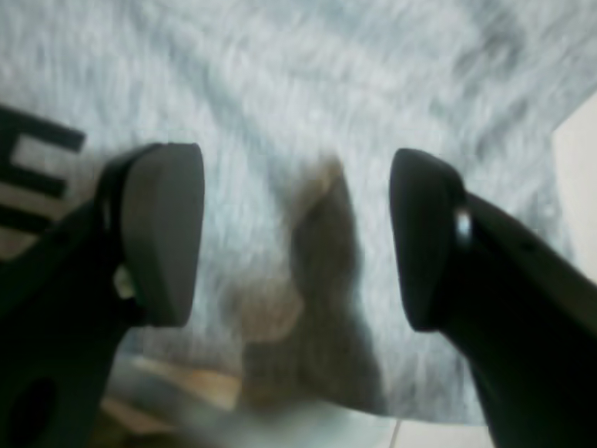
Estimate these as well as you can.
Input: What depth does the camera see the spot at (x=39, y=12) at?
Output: That's 11.0 cm.
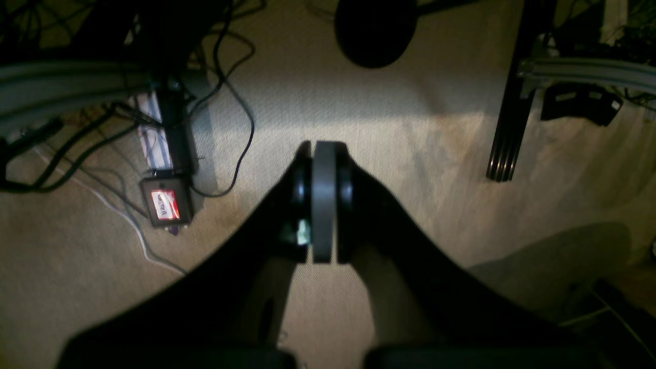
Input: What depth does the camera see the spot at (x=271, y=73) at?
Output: That's 36.5 cm.
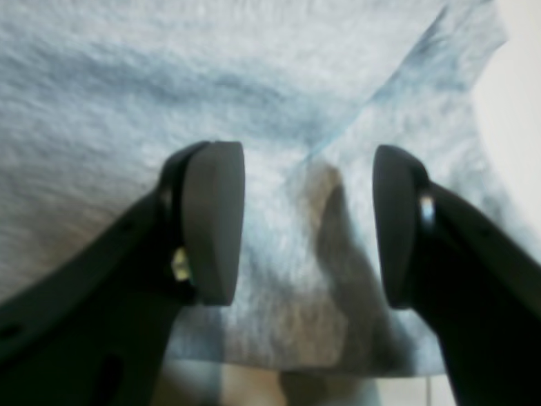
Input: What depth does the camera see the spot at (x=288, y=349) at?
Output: That's 13.4 cm.
